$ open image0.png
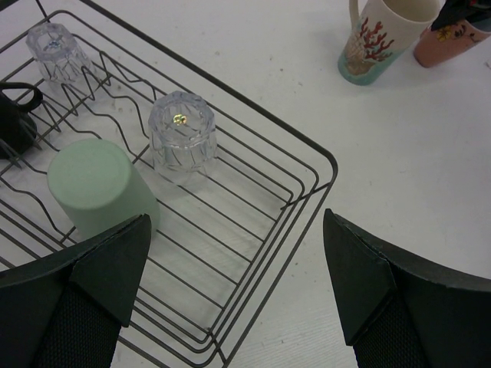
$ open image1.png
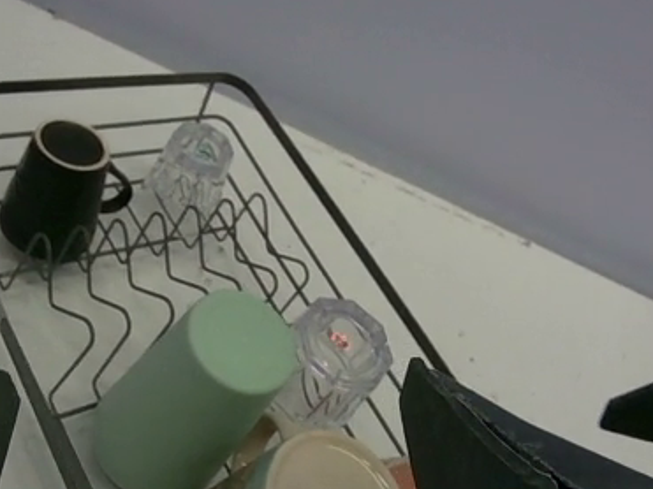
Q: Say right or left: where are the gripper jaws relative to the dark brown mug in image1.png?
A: right
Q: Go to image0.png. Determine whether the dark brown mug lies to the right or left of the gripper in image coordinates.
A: left
